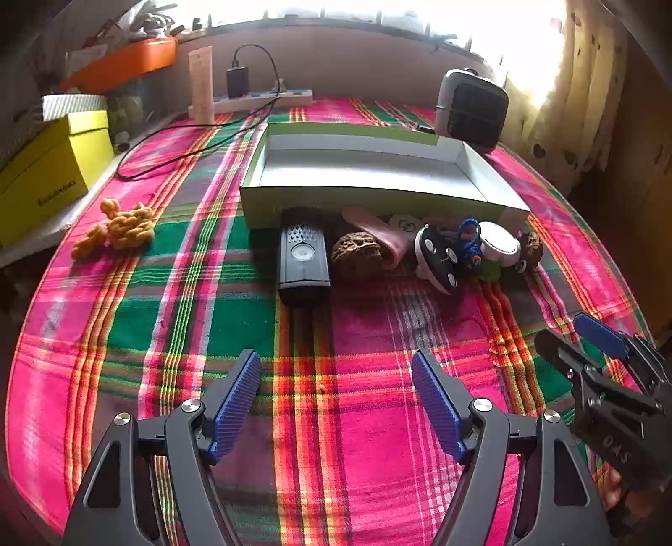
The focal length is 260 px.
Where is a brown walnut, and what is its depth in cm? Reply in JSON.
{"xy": [355, 254], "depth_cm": 14.3}
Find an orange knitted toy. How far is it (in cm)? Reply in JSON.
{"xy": [122, 229], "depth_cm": 14.9}
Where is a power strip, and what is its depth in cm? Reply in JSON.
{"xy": [261, 99], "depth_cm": 38.4}
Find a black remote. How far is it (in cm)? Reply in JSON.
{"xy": [303, 254], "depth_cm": 13.8}
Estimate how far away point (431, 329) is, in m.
0.140
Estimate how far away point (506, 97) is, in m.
0.258
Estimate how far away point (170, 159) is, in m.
0.254
